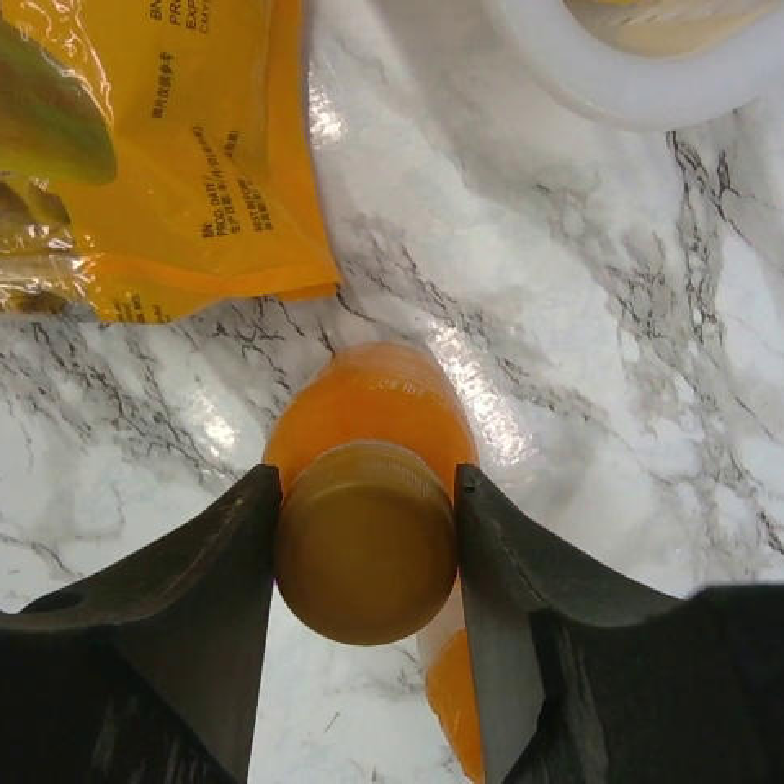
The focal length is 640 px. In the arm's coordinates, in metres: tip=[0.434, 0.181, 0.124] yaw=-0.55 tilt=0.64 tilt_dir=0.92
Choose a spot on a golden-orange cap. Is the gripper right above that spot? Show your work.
Golden-orange cap: pixel (365, 547)
Where the gripper would land: (366, 480)
Offset right in the image: about -0.001 m
Offset up in the image: about -0.006 m
Image right, in the arm's axes = (cos(yaw), sin(yaw)) = (cos(-0.55), sin(-0.55)) = (0.853, -0.523)
Image up, in the arm's axes = (-sin(yaw), cos(yaw)) = (0.523, 0.853)
Move = offset right * image right + offset up * image up = -0.001 * (0.853, -0.523) + (-0.006) * (0.523, 0.853) = (-0.004, -0.005) m
Target = tip + move = (0.434, 0.181) + (-0.004, -0.005) = (0.430, 0.176) m
Distance to move = sqrt((-0.004)^2 + (-0.005)^2) = 0.006 m
Lined up (within 0.02 m)? 0.006 < 0.02, so yes
